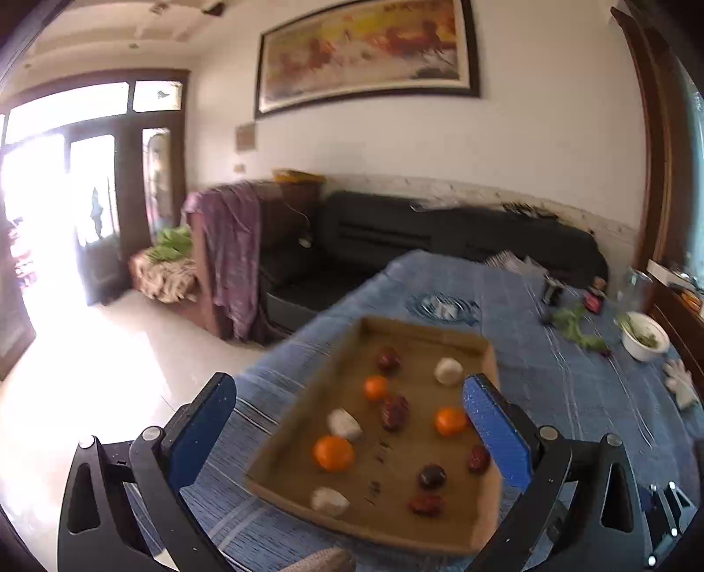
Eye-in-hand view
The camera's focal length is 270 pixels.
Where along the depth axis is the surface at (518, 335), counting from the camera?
43.0 centimetres
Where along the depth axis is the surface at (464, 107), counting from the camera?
125.5 centimetres
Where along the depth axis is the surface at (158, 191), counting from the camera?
239.4 centimetres
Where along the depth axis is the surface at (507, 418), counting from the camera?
7.2 centimetres
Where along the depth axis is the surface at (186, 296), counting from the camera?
153.6 centimetres
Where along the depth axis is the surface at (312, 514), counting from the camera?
15.2 centimetres
